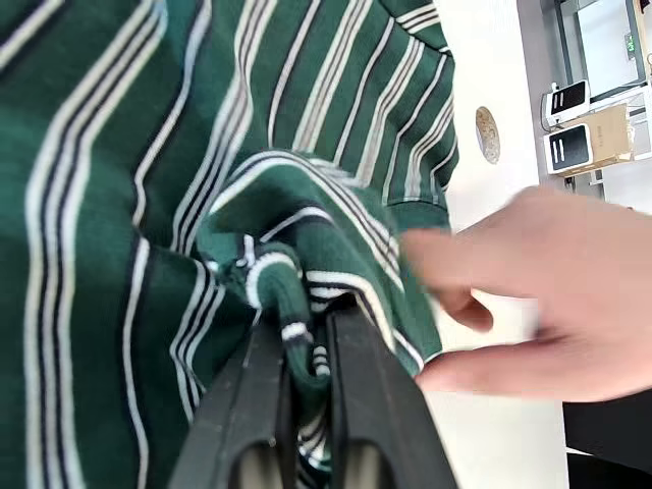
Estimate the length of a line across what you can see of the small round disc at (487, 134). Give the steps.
Actual span ≈ 5.6 cm
Opposite edges: (480, 106), (495, 164)
Span in the image = √((495 - 480)² + (164 - 106)²) = 60 px
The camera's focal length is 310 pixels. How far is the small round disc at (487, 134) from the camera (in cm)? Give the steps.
Depth = focal length × actual span / span in the image = 310 × 5.6 / 60 = 28.9 cm
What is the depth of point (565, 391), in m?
0.115
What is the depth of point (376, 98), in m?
0.175
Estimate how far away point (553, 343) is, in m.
0.117
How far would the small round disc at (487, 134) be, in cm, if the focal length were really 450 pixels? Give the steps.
Depth = focal length × actual span / span in the image = 450 × 5.6 / 60 = 42.0 cm
